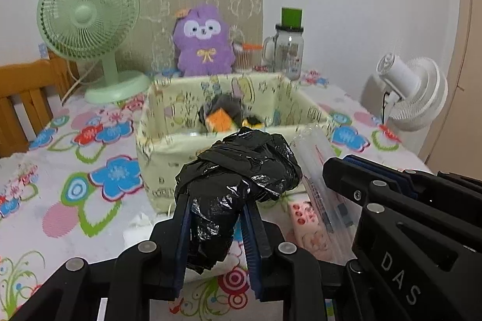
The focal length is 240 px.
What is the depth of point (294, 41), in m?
0.528
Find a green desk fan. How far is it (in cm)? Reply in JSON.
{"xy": [89, 5], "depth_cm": 34.5}
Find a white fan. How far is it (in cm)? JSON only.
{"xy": [416, 98], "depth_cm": 57.6}
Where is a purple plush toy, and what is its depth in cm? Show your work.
Pixel: (202, 35)
Opposite edges: (175, 45), (228, 37)
Span in pixels = sqrt((228 - 175)^2 + (45 - 37)^2) = 54 px
Actual span ≈ 13.1 cm
Depth = focal length * actual span / span in pixels = 240 * 13.1 / 54 = 58.2 cm
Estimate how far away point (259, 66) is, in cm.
62.6
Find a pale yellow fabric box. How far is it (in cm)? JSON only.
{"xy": [260, 93], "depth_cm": 35.0}
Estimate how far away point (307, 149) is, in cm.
16.0
